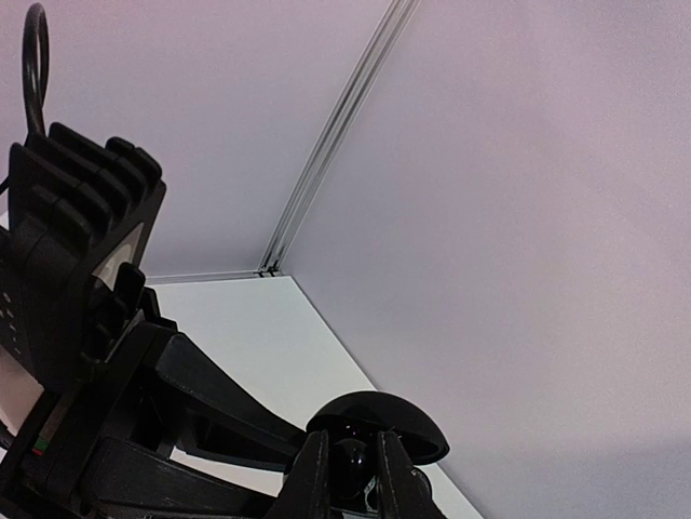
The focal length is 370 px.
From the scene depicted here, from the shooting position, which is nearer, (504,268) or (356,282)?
(504,268)

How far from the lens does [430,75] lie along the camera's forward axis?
1.780 feet

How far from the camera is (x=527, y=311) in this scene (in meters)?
0.45

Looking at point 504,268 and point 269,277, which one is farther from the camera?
point 269,277

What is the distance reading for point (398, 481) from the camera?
0.218 ft

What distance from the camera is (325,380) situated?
59.7cm

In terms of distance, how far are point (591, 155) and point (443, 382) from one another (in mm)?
396

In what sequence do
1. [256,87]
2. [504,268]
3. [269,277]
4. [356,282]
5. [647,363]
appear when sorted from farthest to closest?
[269,277] > [356,282] > [256,87] > [504,268] > [647,363]

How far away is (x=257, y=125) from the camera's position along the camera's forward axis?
1.928ft

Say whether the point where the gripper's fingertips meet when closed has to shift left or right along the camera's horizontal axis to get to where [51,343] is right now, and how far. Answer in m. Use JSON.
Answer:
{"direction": "left", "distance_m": 0.056}

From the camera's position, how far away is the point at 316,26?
516 mm

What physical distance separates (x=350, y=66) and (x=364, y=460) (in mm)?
664

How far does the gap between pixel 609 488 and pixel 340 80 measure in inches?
31.44

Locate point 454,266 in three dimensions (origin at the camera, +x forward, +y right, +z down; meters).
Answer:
(0.533, 0.159, 0.012)

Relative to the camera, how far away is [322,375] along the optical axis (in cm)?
60.2

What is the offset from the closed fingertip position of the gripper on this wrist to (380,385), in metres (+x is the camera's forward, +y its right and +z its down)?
(0.539, 0.059, 0.175)

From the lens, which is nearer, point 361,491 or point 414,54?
point 361,491

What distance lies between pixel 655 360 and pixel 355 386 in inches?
18.69

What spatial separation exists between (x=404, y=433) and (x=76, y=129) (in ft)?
1.76

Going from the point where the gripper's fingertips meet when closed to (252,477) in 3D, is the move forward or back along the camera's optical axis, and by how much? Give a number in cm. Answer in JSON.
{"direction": "forward", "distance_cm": 30.5}

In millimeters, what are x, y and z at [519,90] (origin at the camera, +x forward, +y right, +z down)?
(442, 243, -236)

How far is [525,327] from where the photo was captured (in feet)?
1.50

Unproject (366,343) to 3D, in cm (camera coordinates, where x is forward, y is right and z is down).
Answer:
(65.4, 3.5, 15.3)

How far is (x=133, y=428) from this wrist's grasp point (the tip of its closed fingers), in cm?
7.5

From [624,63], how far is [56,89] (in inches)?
28.70

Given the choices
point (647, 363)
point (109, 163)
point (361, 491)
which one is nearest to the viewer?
point (109, 163)

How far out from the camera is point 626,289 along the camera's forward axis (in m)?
0.36
